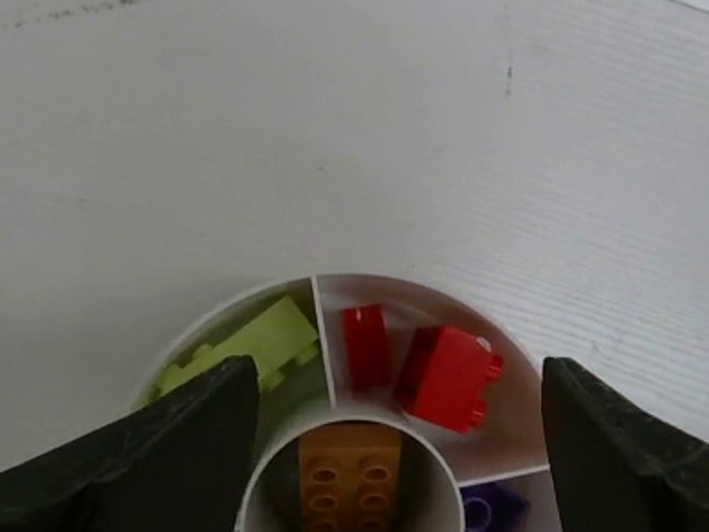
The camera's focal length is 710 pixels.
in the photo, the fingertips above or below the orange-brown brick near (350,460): above
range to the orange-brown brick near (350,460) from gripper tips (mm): 79
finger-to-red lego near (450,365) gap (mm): 79
